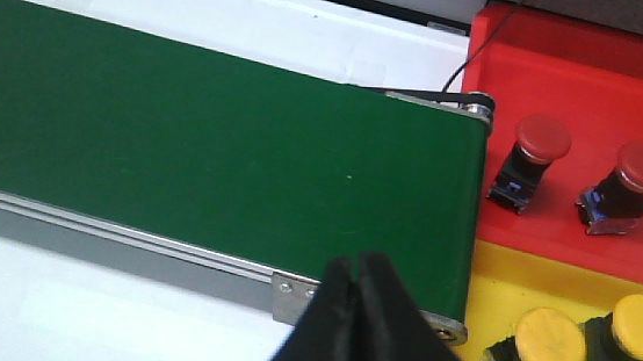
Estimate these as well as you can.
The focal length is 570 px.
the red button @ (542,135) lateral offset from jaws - right by 12.4 centimetres
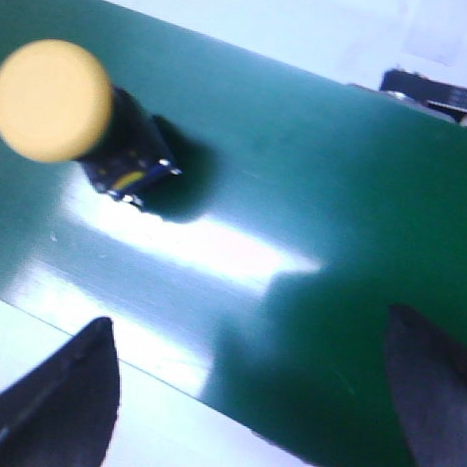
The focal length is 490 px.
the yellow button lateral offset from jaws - left by 5.9 centimetres
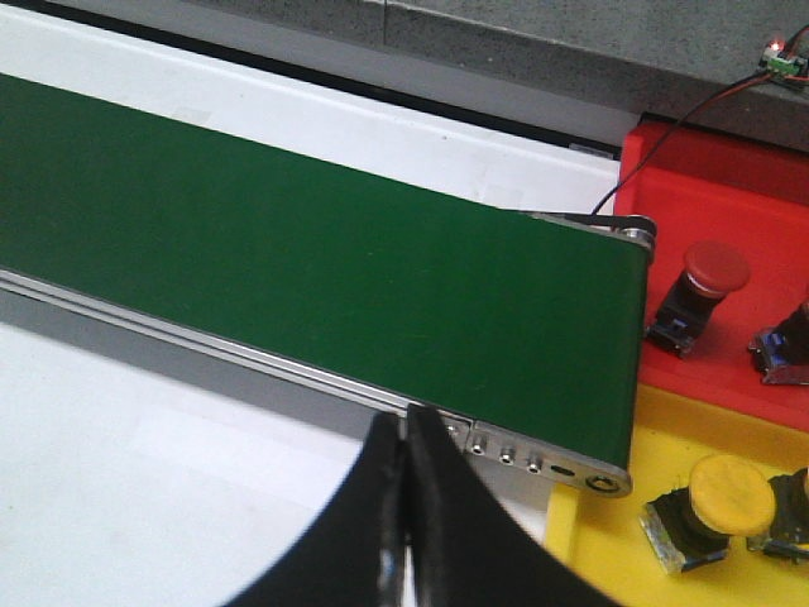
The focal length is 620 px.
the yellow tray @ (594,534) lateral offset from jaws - right by 10.3 centimetres
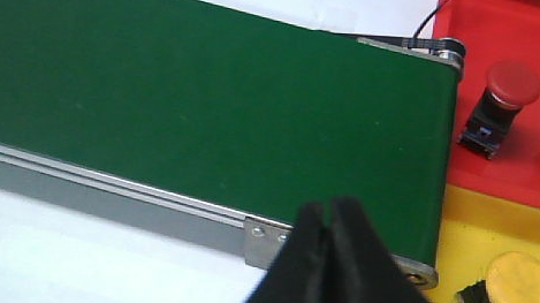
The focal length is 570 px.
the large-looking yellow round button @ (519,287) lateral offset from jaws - right by 10.1 centimetres
